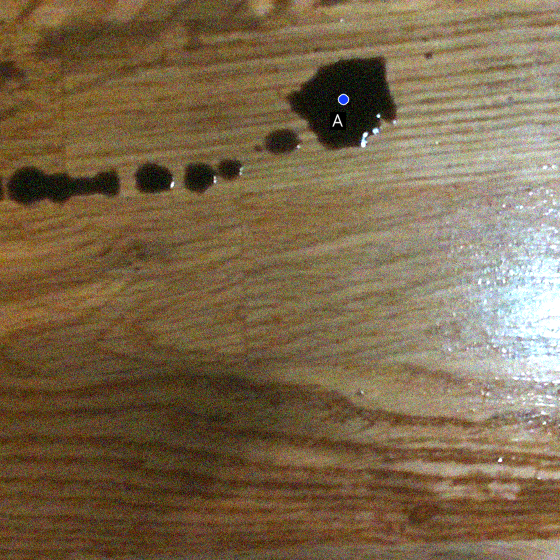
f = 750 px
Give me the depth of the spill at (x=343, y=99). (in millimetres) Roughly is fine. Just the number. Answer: 215
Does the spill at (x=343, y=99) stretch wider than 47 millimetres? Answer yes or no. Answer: no
